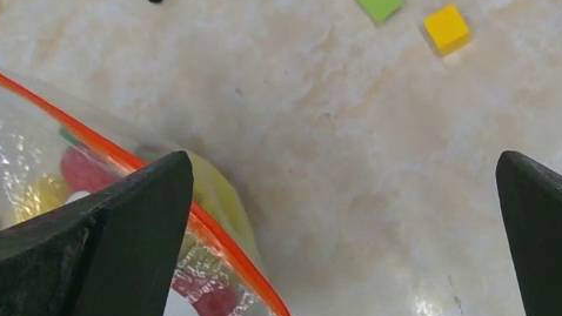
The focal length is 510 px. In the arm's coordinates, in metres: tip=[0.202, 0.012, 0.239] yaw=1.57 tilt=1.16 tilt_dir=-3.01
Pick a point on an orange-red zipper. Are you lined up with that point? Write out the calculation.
Orange-red zipper: at (202, 226)
Where the gripper would land if lowered straight down: (443, 204)
Error right in the picture ≈ -0.085 m
Error up in the picture ≈ -0.017 m
Picture right, in the arm's axes = (cos(yaw), sin(yaw)) = (cos(1.57), sin(1.57)) = (0.001, 1.000)
Picture up, in the arm's axes = (-sin(yaw), cos(yaw)) = (-1.000, 0.001)
Move = error right · picture right + error up · picture up = -0.085 · (0.001, 1.000) + (-0.017) · (-1.000, 0.001) = (0.017, -0.085) m
New position = tip + move = (0.202, 0.012) + (0.017, -0.085) = (0.219, -0.073) m
Distance to move = √(0.017² + (-0.085)²) = 0.087 m
Lined up (within 0.02 m)? 0.087 ≥ 0.02, so no
